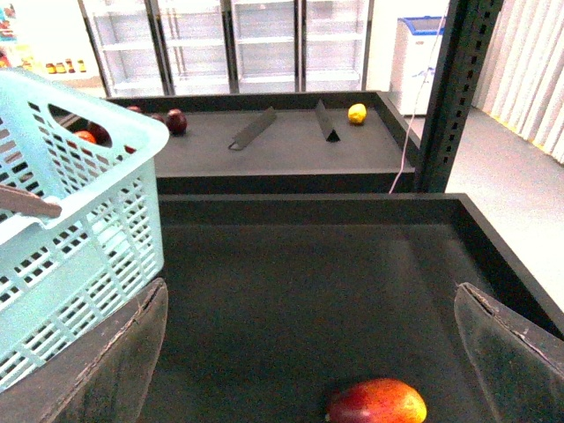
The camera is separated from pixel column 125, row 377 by 7.7 centimetres.
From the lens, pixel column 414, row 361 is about 50.8 centimetres away.
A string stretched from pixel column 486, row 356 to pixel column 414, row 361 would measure 48.0 centimetres.
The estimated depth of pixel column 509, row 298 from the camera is 59.2 centimetres.
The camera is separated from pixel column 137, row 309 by 8.2 centimetres.
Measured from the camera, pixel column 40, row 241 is 25.8 centimetres away.
